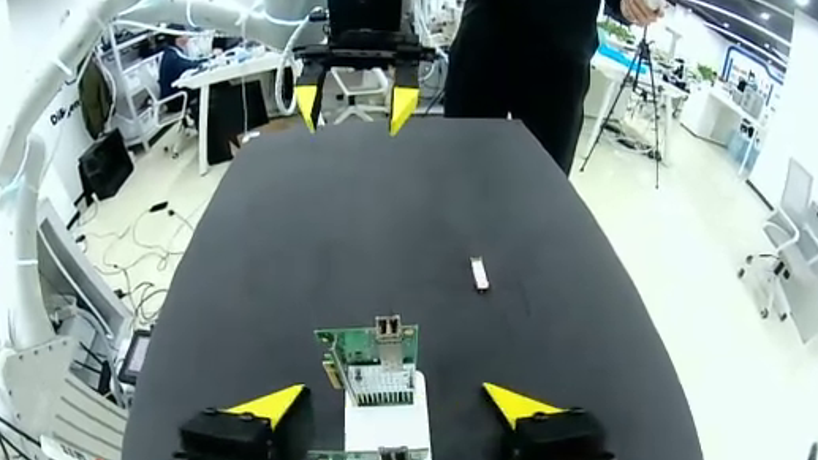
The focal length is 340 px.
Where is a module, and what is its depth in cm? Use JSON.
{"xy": [369, 361], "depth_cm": 22.7}
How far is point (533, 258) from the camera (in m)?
0.43
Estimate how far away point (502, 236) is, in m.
0.46
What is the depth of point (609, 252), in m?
0.43
